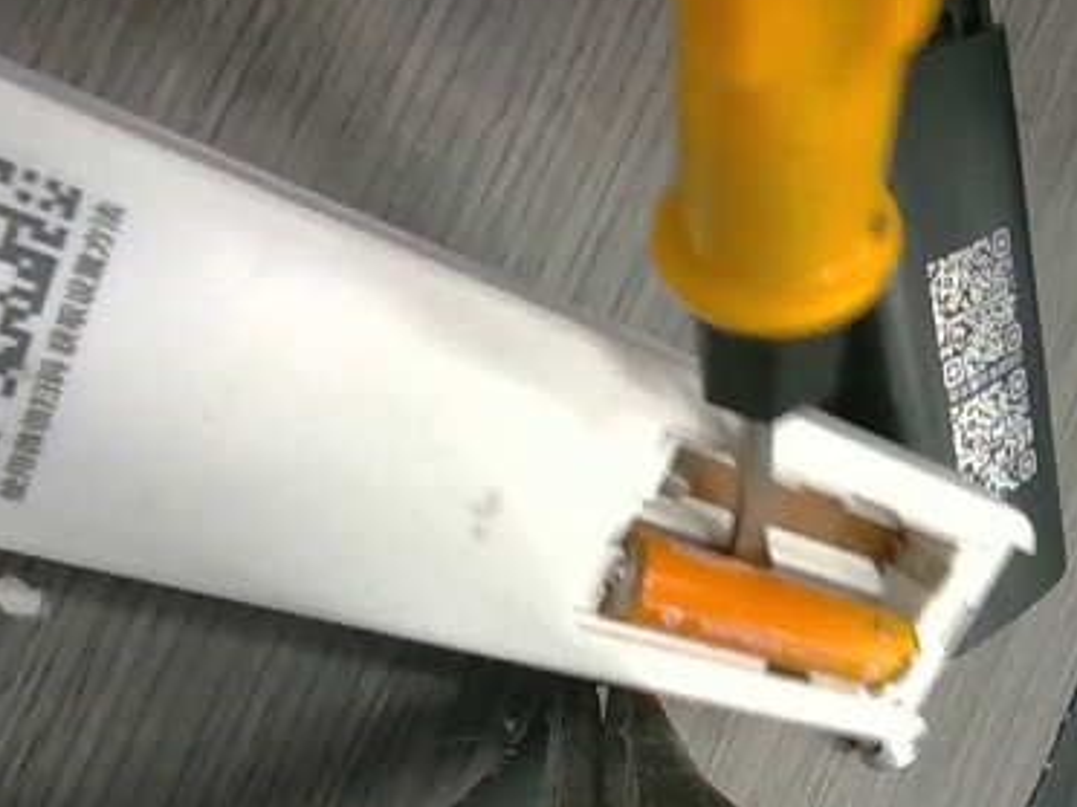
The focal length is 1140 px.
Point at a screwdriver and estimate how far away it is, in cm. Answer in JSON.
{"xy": [777, 229], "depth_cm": 7.8}
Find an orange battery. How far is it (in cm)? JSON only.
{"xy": [687, 591], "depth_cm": 11.8}
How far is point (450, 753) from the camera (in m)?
0.144
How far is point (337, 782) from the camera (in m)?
0.135
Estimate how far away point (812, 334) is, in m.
0.090
